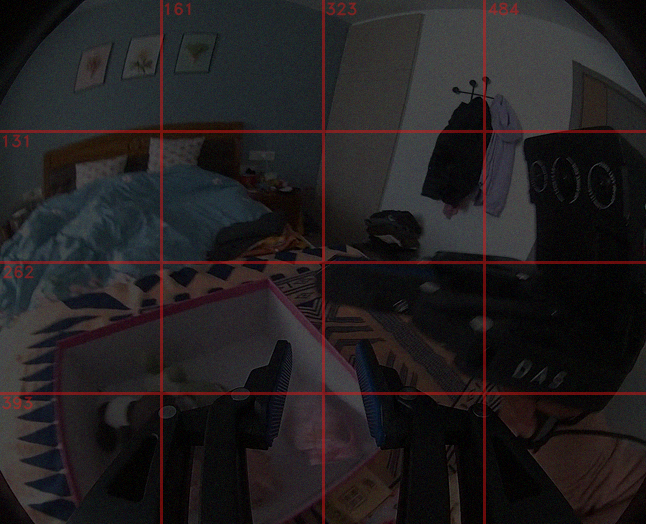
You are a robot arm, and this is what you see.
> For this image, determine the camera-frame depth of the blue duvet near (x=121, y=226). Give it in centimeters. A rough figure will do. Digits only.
69
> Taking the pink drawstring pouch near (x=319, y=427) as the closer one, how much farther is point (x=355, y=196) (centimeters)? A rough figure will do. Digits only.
172
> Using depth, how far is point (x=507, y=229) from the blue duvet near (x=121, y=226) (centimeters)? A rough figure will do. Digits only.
182
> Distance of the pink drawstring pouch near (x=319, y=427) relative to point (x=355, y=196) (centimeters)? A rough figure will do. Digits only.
195
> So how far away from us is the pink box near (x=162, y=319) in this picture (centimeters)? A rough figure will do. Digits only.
23
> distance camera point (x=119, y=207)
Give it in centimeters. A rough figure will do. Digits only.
79
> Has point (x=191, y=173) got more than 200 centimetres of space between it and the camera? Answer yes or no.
No
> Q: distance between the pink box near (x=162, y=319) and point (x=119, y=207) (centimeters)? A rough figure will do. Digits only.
102
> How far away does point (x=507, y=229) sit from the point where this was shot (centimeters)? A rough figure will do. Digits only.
108
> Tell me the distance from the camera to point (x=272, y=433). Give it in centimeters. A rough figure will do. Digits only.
7
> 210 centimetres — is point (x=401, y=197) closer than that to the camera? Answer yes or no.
Yes
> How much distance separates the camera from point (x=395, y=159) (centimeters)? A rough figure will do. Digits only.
156
